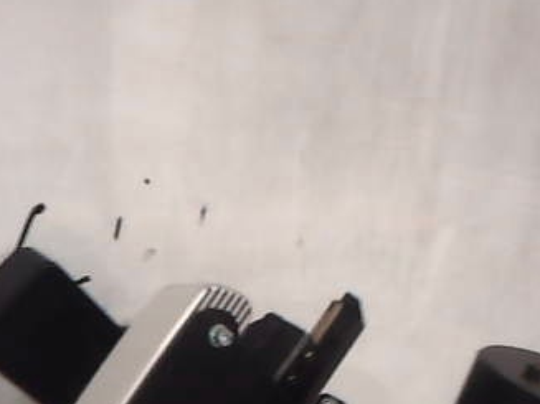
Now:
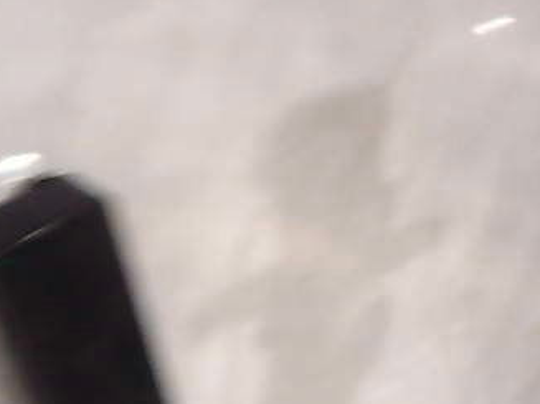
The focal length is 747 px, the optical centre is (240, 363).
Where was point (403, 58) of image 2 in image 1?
[351, 32]
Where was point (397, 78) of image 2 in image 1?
[349, 50]
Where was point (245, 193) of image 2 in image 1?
[231, 180]
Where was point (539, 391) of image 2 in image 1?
out of view
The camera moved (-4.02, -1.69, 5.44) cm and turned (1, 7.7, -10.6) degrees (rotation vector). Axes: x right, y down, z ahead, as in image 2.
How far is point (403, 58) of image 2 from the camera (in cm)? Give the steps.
In image 1: (351, 32)
Lens distortion: small
With the camera's turn undone = (351, 32) rotated by (-1, -7.7, 10.6) degrees = (306, 69)
Parallax in x = 306 - 403 = -97 px
Pixels from centre = 306 - 240 = 66 px
Depth = (focal length × move right - pixels from centre × move ahead) / parallax = (747 × (-4.02) - 66 × 5.44) / (-97) = (-3002.94 - 359.04) / (-97) = -3361.98 / (-97) = 34.7 cm
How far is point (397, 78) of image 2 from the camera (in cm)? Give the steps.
In image 1: (349, 50)
Lens distortion: small
With the camera's turn undone = (349, 50) rotated by (-1, -7.7, 10.6) degrees = (301, 85)
Parallax in x = 301 - 397 = -96 px
Pixels from centre = 301 - 240 = 61 px
Depth = (focal length × move right - pixels from centre × move ahead) / parallax = (747 × (-4.02) - 61 × 5.44) / (-96) = (-3002.94 - 331.84) / (-96) = -3334.78 / (-96) = 34.7 cm
